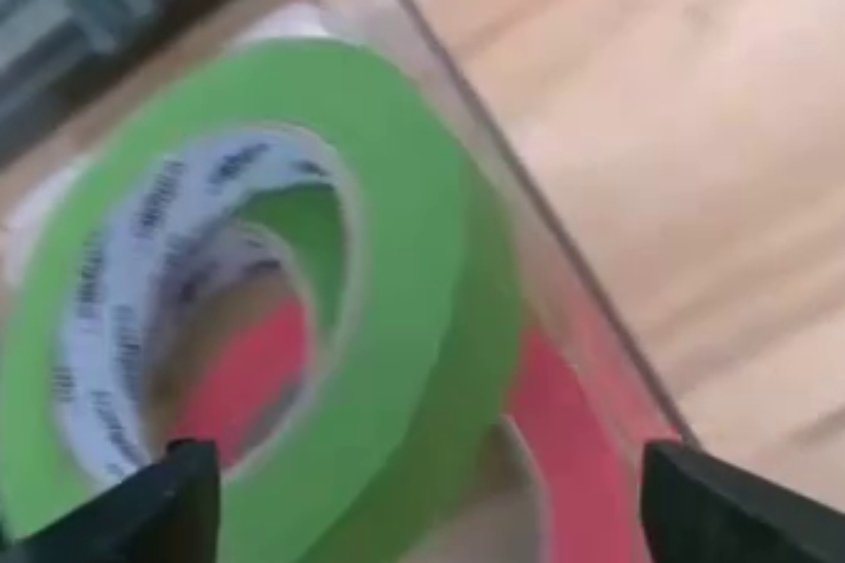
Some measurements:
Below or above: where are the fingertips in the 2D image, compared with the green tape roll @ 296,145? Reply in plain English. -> In the 2D image, the fingertips are below the green tape roll @ 296,145.
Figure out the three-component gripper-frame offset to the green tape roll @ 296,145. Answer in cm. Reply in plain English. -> 2.5 centimeters left, 3.7 centimeters up and 7.3 centimeters forward from the fingertips.
